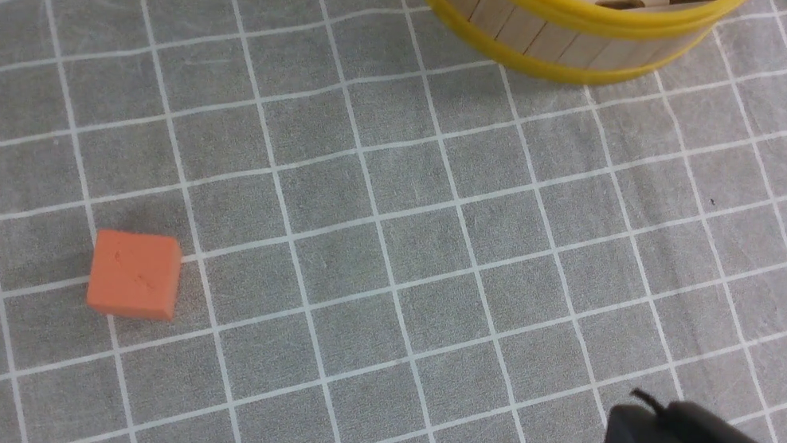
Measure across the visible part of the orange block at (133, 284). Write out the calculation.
Actual size ≈ 4.1 cm
Edges: (129, 317), (140, 234)
Size in the image = √((140 − 129)² + (317 − 234)²) = 84 px
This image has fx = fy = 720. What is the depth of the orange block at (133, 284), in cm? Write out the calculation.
Depth = focal length × actual size / size in the image = 720 × 4.1 / 84 = 35.1 cm
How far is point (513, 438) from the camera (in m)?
0.40
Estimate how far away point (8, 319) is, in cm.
36.5
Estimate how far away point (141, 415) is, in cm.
36.7
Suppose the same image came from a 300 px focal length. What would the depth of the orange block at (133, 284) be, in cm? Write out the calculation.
Depth = focal length × actual size / size in the image = 300 × 4.1 / 84 = 14.6 cm
